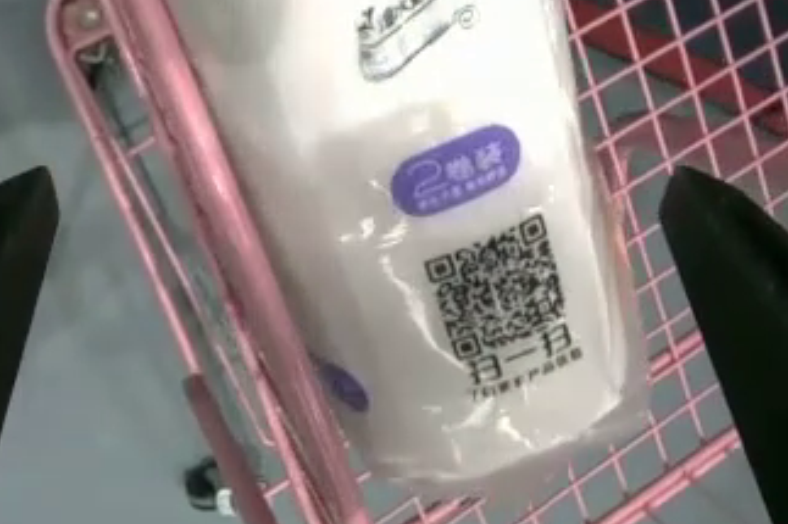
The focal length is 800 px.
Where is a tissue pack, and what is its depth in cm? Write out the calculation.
Position in the image: (418, 103)
Edges: (235, 164), (564, 28)
Size in pixels = √((564 − 235)² + (164 − 28)²) = 356 px
Actual size ≈ 6.7 cm
Distance from the camera = focal length × actual size ÷ size in pixels = 800 × 6.7 ÷ 356 = 15.1 cm
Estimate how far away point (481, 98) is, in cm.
14.8
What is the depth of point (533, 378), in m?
0.168
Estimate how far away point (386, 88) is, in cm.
14.4
